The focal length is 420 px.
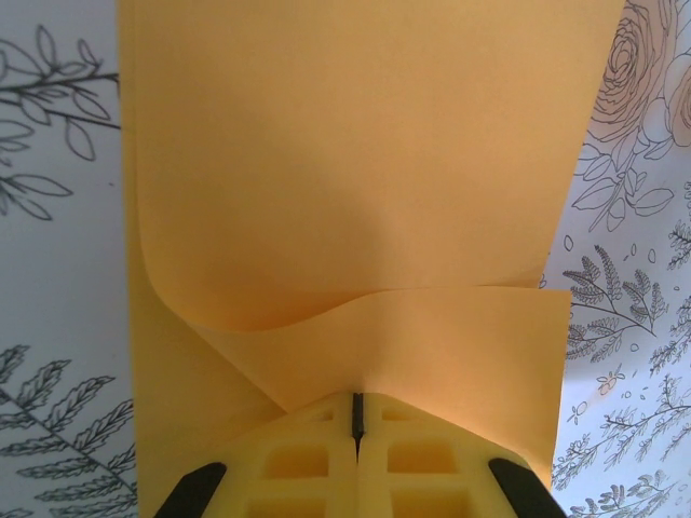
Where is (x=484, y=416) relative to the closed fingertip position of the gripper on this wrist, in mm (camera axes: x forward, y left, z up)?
(20, -35, -8)

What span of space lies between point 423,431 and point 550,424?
0.078m

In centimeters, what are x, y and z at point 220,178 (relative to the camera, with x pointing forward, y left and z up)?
(6.5, 2.0, 1.3)

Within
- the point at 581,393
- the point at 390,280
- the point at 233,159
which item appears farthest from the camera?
the point at 581,393

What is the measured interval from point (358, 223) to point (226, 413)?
0.044 metres

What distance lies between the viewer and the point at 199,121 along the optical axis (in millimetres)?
62

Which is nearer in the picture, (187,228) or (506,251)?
(187,228)

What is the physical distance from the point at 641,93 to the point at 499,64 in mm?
53

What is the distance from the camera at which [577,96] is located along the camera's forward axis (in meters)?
0.097

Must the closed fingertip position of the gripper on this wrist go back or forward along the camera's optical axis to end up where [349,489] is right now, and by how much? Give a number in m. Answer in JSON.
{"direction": "back", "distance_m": 0.037}

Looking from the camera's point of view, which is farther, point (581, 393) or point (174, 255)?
point (581, 393)

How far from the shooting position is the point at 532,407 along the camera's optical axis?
12.4 cm

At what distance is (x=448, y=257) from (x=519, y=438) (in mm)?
68

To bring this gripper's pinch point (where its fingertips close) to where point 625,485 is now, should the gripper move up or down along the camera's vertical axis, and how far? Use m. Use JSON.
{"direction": "down", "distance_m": 0.071}

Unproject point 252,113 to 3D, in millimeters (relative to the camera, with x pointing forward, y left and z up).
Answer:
(65, 15, 22)

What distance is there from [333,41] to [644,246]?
0.122 m

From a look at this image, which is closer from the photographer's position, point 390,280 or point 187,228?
point 187,228

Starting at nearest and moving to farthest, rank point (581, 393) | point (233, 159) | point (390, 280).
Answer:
1. point (233, 159)
2. point (390, 280)
3. point (581, 393)

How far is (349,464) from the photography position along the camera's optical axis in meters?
0.062

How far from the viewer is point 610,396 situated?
0.515ft

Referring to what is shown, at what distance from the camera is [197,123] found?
0.202 feet

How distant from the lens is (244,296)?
0.074 m

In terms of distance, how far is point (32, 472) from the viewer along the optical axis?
6.6cm

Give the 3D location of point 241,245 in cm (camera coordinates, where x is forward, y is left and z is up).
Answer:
(7.0, 1.8, 0.2)

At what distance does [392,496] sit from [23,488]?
5.9cm

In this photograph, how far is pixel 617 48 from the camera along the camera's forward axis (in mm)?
99

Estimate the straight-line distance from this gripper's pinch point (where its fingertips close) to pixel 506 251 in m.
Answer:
0.052
